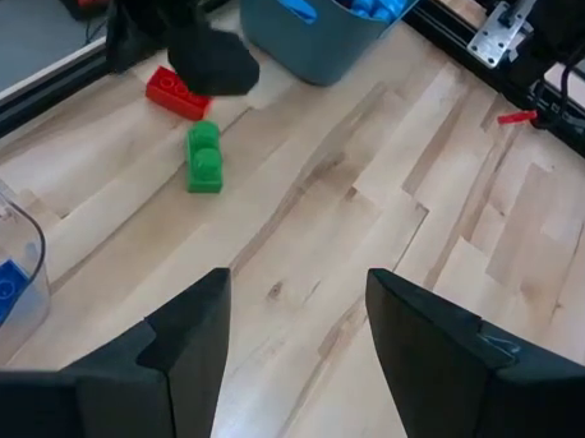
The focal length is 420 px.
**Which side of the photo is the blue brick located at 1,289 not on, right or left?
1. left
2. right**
2. right

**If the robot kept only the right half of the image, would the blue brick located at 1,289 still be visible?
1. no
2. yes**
1. no

